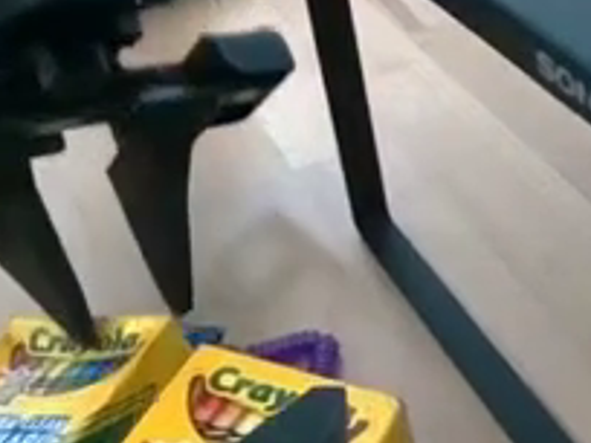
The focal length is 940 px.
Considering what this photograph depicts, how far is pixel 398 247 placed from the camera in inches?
14.56

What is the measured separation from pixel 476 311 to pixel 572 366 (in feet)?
0.143

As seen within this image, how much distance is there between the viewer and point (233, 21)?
566 mm

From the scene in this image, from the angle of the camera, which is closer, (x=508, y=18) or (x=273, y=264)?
(x=508, y=18)

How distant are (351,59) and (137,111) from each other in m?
0.076

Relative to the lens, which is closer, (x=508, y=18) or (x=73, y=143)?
(x=508, y=18)

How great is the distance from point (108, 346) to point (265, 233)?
0.102 metres

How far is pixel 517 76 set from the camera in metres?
0.451

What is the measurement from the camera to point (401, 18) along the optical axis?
525 millimetres

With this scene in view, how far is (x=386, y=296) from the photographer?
1.153 feet

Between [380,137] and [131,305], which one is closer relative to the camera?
[131,305]

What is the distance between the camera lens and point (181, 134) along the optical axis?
13.62 inches

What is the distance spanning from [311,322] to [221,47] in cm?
10.6

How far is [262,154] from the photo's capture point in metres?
0.448

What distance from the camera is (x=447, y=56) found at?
481mm

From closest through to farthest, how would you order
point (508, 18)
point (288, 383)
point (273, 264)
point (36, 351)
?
point (508, 18), point (288, 383), point (36, 351), point (273, 264)

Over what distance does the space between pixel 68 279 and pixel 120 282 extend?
0.076 metres

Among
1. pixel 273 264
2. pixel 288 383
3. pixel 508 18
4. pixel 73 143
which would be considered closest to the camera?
pixel 508 18

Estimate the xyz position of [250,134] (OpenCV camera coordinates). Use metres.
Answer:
(-0.020, -0.042, 0.465)

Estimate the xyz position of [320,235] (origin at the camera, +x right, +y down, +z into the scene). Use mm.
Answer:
(11, 6, 389)

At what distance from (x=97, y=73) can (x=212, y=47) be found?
5.1cm

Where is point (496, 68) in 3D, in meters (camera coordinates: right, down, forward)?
(0.101, -0.076, 0.462)

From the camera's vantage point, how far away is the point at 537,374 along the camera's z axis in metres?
0.304
